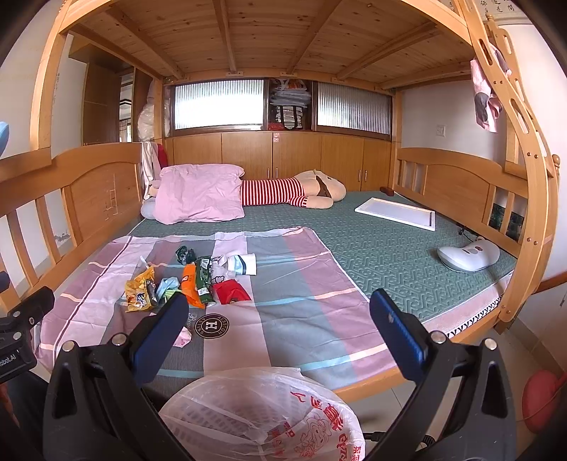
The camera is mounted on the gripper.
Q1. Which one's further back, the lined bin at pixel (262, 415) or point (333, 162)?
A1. point (333, 162)

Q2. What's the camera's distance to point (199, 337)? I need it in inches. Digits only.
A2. 16

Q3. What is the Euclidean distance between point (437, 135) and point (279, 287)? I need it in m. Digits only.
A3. 1.54

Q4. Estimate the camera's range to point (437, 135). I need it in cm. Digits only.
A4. 117

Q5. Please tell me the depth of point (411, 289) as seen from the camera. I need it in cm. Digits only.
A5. 56

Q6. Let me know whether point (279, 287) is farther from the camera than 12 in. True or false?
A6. True

